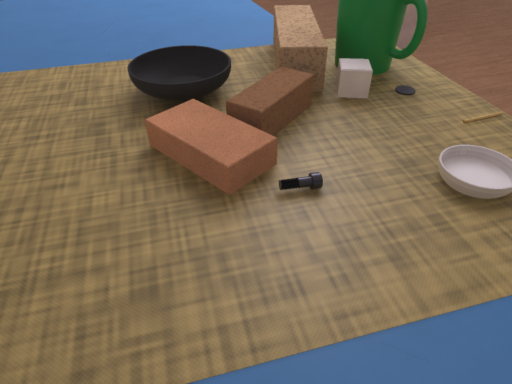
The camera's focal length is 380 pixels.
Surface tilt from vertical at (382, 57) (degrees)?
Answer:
4
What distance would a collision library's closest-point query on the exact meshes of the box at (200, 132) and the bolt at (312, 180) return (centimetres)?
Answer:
2.1
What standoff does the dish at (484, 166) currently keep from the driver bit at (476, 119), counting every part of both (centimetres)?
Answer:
6.2
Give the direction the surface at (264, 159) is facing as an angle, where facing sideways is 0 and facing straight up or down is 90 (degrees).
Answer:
0
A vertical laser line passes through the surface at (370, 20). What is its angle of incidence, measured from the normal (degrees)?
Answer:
88
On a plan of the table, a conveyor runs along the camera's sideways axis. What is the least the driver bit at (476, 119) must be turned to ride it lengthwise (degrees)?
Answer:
20
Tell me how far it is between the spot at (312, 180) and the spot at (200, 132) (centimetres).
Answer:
9.6
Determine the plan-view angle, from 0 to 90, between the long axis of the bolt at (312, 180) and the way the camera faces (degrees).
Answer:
80
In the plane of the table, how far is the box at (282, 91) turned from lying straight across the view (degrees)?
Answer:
56
